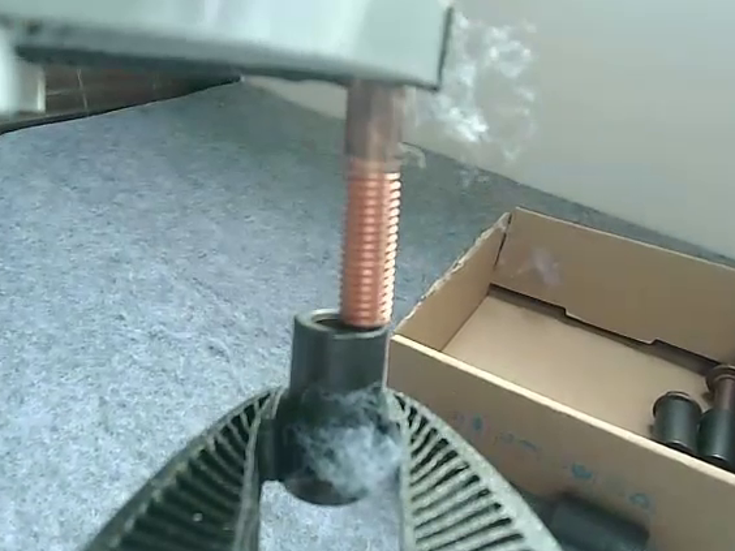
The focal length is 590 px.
| larger camera distance pixel column 17, row 250 or pixel column 201, row 323 | pixel column 17, row 250 |
| 3D distance between pixel column 185, row 530 and pixel column 570, row 313 | 30.2 centimeters |
| estimated depth of pixel column 185, row 530 | 8.3 centimeters |
| foreground pick, pixel column 594, row 509 vs pixel column 230, row 390 | pixel column 594, row 509 |
| line length pixel column 17, row 250 to pixel column 691, row 421 | 41.5 centimeters |
